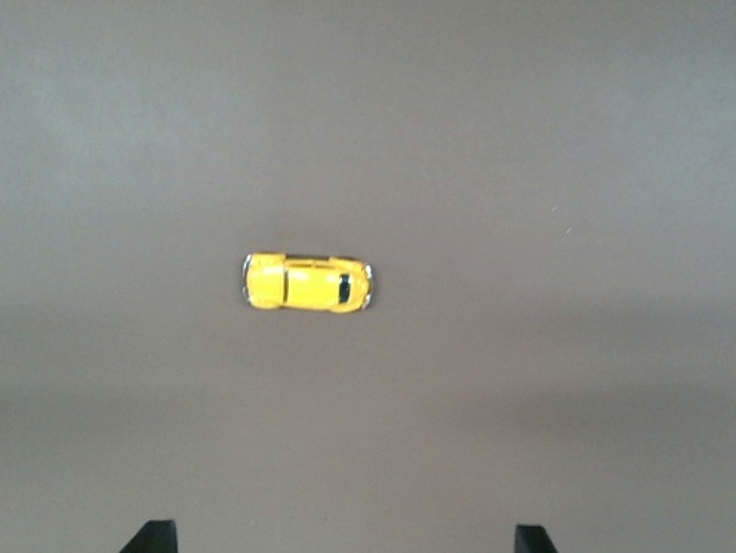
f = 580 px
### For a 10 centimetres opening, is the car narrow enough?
Yes

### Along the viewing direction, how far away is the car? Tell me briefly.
Seen from the camera, the car lies at a depth of 47.6 centimetres.

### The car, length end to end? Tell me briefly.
The estimated length of the car is 10.9 centimetres.

